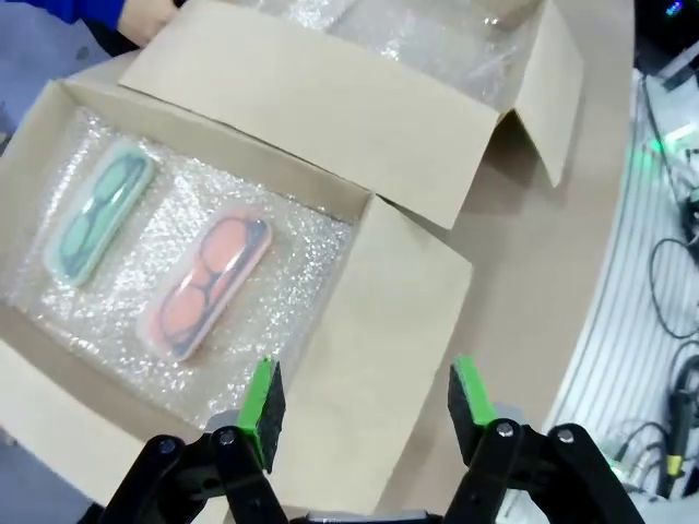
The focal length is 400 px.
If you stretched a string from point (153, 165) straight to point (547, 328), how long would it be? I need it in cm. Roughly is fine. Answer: 47
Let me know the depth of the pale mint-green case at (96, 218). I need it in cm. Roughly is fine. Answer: 37
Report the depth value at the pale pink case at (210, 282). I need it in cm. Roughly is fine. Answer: 37
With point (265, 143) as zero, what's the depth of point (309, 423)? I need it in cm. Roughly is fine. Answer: -6
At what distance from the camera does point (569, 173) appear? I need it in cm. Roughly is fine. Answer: 43
